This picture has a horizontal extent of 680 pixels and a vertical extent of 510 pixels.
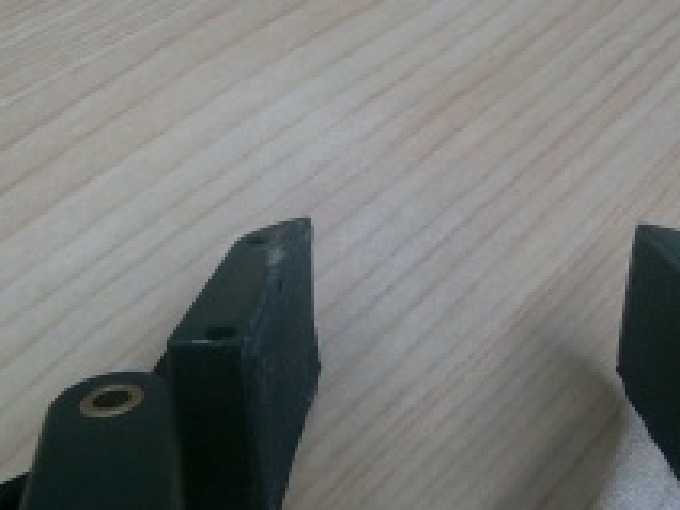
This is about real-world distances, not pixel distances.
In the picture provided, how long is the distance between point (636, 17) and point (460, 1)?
4.0cm

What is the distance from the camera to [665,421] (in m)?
0.08

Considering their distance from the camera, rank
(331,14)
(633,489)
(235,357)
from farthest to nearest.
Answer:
1. (331,14)
2. (633,489)
3. (235,357)

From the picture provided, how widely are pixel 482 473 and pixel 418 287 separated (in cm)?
3.2

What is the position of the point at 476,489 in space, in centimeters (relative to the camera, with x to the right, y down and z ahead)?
(2.0, 3.4, 9.9)

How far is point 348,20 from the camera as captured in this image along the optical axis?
14.7 cm

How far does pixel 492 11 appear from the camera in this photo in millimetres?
149

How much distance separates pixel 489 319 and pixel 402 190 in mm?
29

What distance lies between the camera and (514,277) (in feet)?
0.38

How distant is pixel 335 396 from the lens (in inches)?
4.18

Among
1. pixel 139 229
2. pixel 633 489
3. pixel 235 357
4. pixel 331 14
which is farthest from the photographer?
pixel 331 14

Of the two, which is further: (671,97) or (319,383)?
(671,97)

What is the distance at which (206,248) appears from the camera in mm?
119

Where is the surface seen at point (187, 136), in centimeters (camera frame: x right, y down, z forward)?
(-2.7, -2.2, 13.1)

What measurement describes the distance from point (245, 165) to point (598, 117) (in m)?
0.07

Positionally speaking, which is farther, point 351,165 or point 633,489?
point 351,165

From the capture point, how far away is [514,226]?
4.78 inches

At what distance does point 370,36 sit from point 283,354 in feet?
0.28

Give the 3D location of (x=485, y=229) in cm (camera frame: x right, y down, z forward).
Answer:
(2.6, -0.5, 12.1)

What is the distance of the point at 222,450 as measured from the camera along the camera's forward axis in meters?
0.07

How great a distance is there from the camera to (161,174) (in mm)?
127

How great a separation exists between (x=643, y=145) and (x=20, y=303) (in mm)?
114

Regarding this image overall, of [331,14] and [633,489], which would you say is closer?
[633,489]
